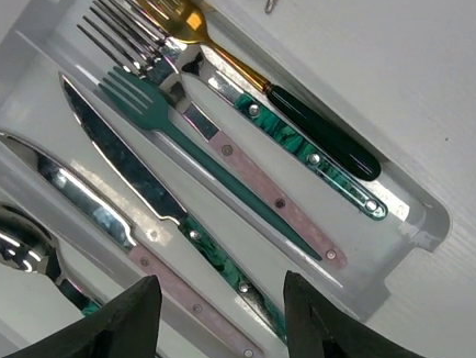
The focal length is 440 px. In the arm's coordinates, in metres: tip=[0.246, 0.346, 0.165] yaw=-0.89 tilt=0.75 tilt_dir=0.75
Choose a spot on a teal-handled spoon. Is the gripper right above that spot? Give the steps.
Teal-handled spoon: pixel (10, 236)
Where the gripper would land: (243, 231)
Gap right in the image ~ -0.143 m
Gap up in the image ~ 0.000 m
Image right, in the arm's axes = (cos(yaw), sin(yaw)) = (cos(-0.89), sin(-0.89)) = (0.629, -0.777)
Image up, in the arm's axes = (-sin(yaw), cos(yaw)) = (0.777, 0.629)
Move = gap right * image right + gap up * image up = -0.143 * (0.629, -0.777) + 0.000 * (0.777, 0.629) = (-0.090, 0.111) m
Target = tip + move = (0.246, 0.346) + (-0.090, 0.111) = (0.156, 0.457) m
Length of the move = sqrt((-0.090)**2 + 0.111**2) = 0.143 m
Lined up (within 0.02 m)? 0.143 >= 0.02, so no
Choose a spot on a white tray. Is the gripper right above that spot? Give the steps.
White tray: pixel (412, 223)
Where the gripper would land: (243, 231)
Gap right in the image ~ 0.107 m
Gap up in the image ~ 0.006 m
Image right, in the arm's axes = (cos(yaw), sin(yaw)) = (cos(-0.89), sin(-0.89)) = (0.629, -0.777)
Image up, in the arm's axes = (-sin(yaw), cos(yaw)) = (0.777, 0.629)
Move = gap right * image right + gap up * image up = 0.107 * (0.629, -0.777) + 0.006 * (0.777, 0.629) = (0.072, -0.079) m
Target = tip + move = (0.246, 0.346) + (0.072, -0.079) = (0.318, 0.267) m
Length of the move = sqrt(0.072**2 + (-0.079)**2) = 0.107 m
Lined up (within 0.02 m)? 0.107 >= 0.02, so no
